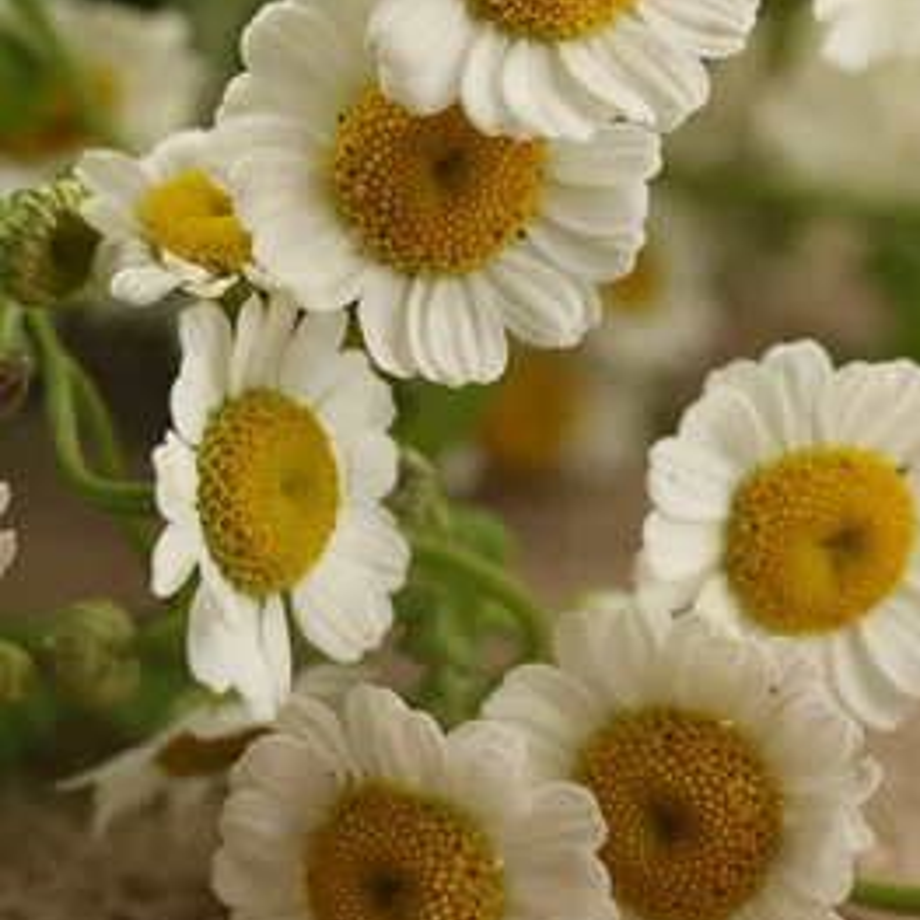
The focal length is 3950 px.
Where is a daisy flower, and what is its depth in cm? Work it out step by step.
Location: (418, 201)
Endpoints: (229, 89), (596, 306)
Apparent span = √((596 - 229)² + (306 - 89)²) = 426 px
Actual span ≈ 1.8 cm
Distance from the camera = focal length × actual span / apparent span = 3950 × 1.8 / 426 = 16.7 cm
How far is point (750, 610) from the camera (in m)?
0.178
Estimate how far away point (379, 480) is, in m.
0.173
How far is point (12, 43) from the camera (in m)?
0.214
